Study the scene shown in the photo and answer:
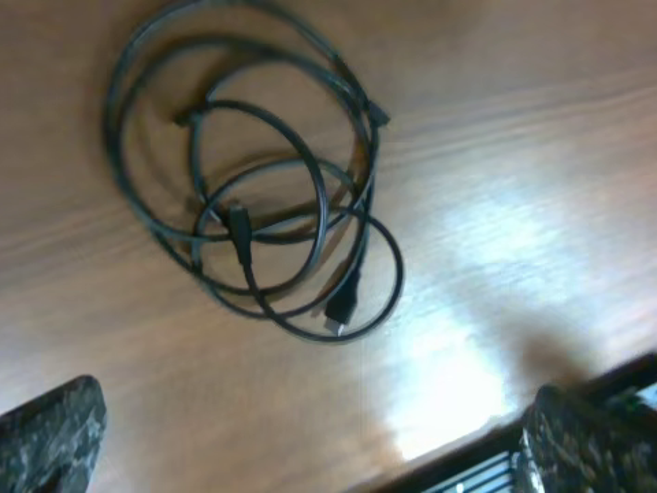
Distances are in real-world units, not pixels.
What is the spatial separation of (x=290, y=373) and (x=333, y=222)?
0.133m

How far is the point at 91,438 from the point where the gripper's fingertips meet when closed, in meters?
0.048

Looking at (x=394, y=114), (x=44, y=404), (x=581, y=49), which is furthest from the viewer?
(x=581, y=49)

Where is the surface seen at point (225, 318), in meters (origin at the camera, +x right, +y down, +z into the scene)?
(-0.078, 0.054, 0.336)

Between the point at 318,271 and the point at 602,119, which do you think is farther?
the point at 602,119

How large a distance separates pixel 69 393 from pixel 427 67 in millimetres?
317

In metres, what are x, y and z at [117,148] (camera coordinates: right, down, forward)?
(-0.130, -0.060, 0.273)

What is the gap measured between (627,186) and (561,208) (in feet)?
0.269

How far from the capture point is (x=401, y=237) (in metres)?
0.365

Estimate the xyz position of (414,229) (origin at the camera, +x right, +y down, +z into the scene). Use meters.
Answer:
(0.071, -0.014, 0.367)

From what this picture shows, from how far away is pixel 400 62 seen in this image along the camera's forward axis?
0.318 meters

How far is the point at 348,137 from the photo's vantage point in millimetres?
323

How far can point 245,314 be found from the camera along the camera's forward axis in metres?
0.337

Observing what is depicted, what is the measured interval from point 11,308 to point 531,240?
418 millimetres

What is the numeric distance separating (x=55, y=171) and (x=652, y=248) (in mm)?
558

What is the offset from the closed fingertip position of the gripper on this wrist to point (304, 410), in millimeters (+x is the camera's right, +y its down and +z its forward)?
(-20, 109, 293)

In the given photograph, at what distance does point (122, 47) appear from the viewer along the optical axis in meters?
0.260

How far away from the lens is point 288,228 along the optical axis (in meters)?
0.330

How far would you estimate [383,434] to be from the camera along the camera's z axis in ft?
1.409

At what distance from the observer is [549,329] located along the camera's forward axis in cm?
46.1

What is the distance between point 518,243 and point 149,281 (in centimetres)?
31.7

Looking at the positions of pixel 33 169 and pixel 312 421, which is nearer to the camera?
pixel 33 169

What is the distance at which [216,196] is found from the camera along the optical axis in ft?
0.986

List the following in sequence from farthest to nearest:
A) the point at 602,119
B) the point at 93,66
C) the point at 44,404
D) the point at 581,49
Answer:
1. the point at 602,119
2. the point at 581,49
3. the point at 93,66
4. the point at 44,404

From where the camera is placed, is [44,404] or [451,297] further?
[451,297]

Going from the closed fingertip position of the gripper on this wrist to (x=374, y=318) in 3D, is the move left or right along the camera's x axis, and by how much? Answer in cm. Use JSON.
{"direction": "right", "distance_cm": 4.0}

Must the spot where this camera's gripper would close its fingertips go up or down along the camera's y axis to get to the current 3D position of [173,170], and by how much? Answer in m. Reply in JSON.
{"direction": "up", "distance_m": 0.084}
